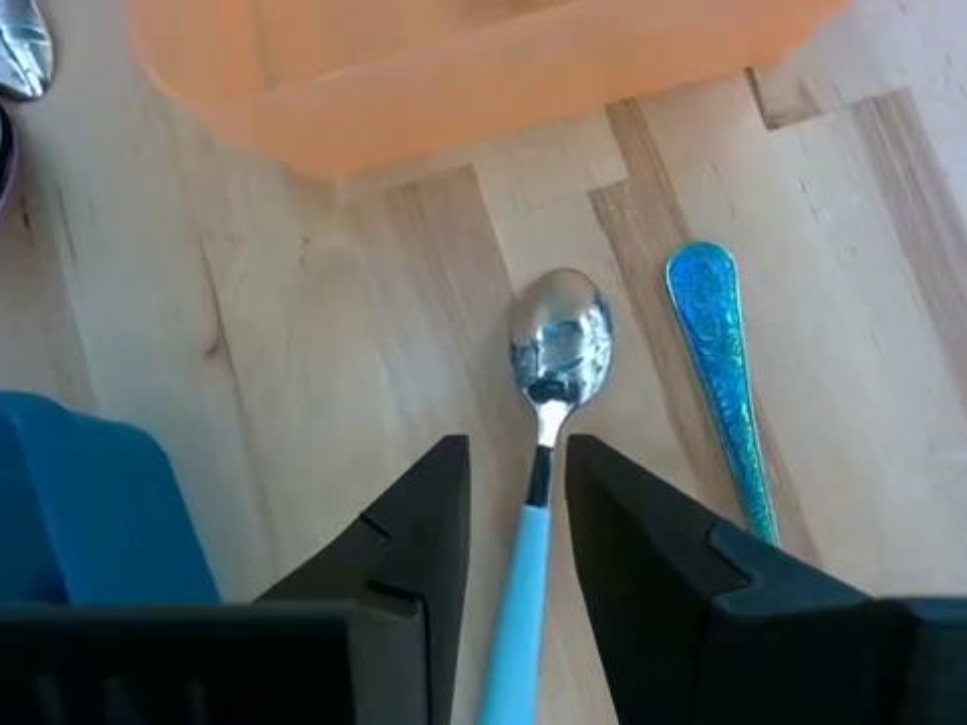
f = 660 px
Q1. Which would a vertical shutter slit moving right-to-left across the frame expose first, the patterned blue spoon handle at (704, 268) or the light-blue handle at (516, 645)?
[a] the light-blue handle [b] the patterned blue spoon handle
A1. b

Q2. To crop this photo so the light-blue handle at (516, 645) stays in but the patterned blue spoon handle at (704, 268) is cut off, which side should I trim from, right or left?
[a] right [b] left
A2. a

